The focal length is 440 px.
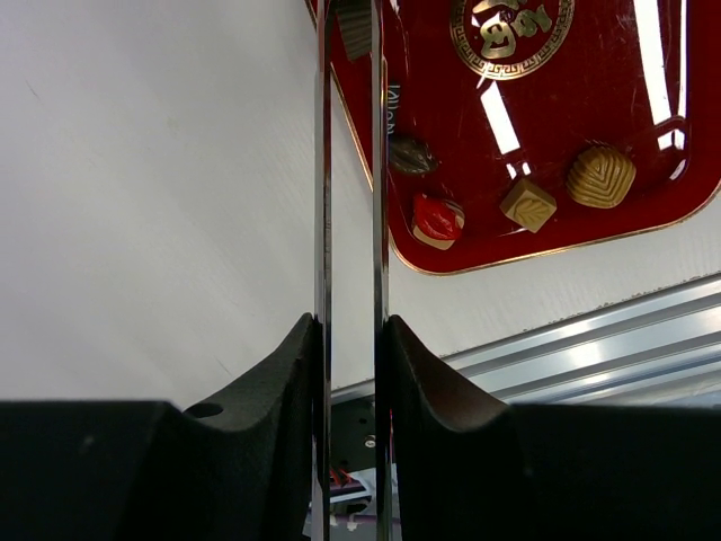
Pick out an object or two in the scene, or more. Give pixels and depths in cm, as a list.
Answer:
- tan square [527,205]: 23.4 cm

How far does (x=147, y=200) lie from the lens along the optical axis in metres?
0.284

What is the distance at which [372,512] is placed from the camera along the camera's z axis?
40.4 centimetres

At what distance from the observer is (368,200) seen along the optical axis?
0.262 m

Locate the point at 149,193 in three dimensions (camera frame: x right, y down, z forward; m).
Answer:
(-0.136, -0.051, 0.282)

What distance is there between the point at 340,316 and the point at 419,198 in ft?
0.358

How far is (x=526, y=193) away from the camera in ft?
0.762

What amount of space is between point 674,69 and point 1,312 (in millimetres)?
488

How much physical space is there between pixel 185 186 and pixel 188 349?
14.0 centimetres

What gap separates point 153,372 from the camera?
1.214 ft

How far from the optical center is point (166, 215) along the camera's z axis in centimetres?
28.9

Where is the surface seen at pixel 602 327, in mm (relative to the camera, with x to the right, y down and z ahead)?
(155, 35, 284)

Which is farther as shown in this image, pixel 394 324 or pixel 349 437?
pixel 349 437

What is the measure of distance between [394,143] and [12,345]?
37.8cm

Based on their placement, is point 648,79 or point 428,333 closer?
point 648,79

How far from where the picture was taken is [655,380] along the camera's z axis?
0.980 feet

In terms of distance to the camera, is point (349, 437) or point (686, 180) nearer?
point (686, 180)

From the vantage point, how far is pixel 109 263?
316 mm
